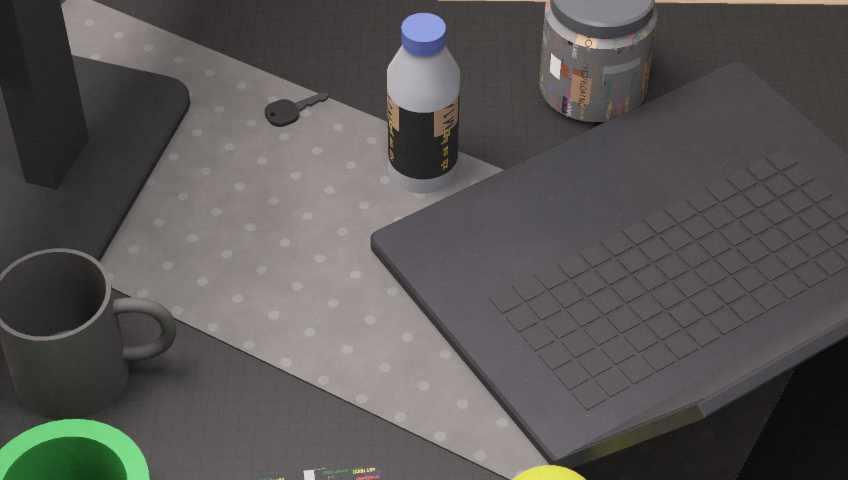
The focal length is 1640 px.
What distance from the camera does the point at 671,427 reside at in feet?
2.860

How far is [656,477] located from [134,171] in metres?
0.441

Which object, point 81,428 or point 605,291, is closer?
point 81,428

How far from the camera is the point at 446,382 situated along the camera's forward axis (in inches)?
42.71

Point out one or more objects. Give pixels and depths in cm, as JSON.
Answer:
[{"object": "mug", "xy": [81, 354], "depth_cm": 102.4}, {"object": "laptop", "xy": [639, 266], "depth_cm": 113.5}]

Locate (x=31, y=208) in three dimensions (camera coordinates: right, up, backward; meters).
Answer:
(-0.281, 0.023, -1.174)

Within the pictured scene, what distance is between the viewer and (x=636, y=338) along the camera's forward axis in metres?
1.093

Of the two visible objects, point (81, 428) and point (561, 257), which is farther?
point (561, 257)

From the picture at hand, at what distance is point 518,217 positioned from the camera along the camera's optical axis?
1167mm

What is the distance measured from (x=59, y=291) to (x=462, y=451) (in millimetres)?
285

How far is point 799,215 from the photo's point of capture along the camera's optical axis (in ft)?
3.835

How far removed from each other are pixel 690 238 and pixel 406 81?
228 mm

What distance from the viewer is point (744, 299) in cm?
111.6

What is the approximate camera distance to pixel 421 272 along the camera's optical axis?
1133mm

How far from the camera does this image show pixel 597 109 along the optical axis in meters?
1.233

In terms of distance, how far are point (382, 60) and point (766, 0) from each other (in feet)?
5.105

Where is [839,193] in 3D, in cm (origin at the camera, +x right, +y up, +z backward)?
(30.0, 3.4, -118.3)

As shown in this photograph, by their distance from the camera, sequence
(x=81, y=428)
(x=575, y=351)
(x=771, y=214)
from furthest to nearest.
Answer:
(x=771, y=214) > (x=575, y=351) > (x=81, y=428)
